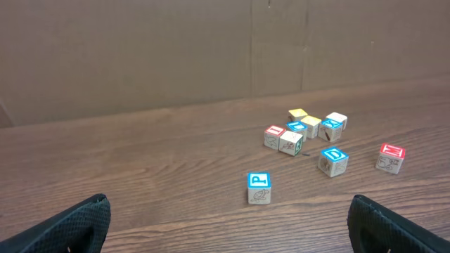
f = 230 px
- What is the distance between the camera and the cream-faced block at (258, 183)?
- 0.305 meters
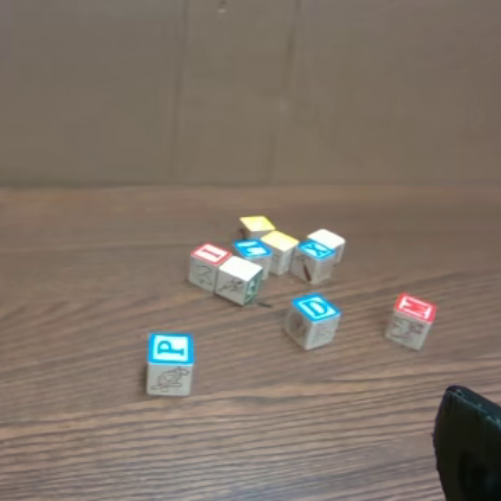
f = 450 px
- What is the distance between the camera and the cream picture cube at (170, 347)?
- 0.310 meters
